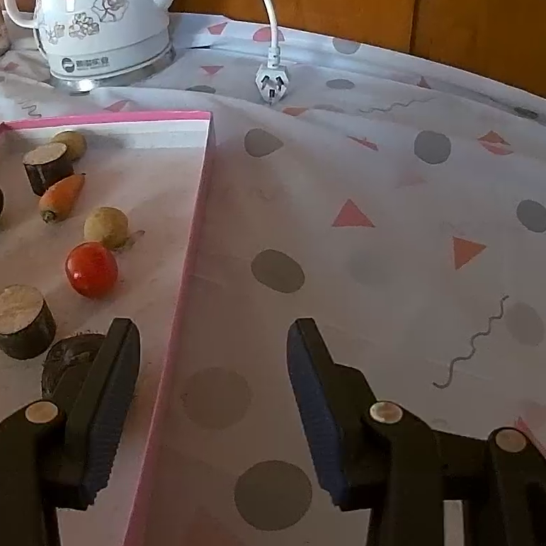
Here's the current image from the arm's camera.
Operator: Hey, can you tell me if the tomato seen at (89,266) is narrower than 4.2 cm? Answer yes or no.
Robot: Yes.
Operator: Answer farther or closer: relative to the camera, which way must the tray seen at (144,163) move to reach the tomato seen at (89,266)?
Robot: Closer.
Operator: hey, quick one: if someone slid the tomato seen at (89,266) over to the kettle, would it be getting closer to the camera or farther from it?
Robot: Farther.
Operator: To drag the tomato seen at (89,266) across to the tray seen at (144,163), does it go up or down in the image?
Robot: Up.
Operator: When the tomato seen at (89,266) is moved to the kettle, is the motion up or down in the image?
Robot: Up.
